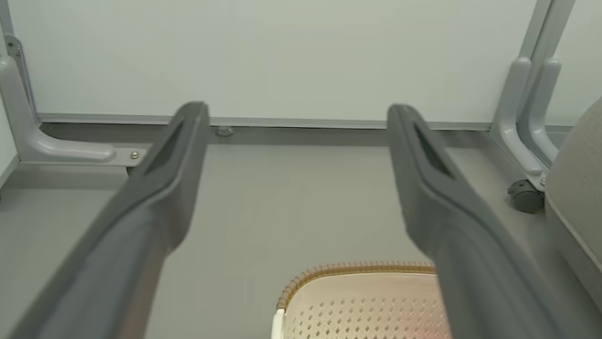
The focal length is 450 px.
Prompt: Looking at this photo, is the spot at pixel (590, 50) or the spot at pixel (198, 253) farther from where the picture was taken?
Response: spot at pixel (590, 50)

Prompt: depth from camera for the spot at pixel (155, 118)
Report lengths in centimetres. Number only.
Response: 86.5

Prompt: depth from camera for the spot at pixel (277, 129)
Report lengths in centimetres. Number only.
Response: 100.8

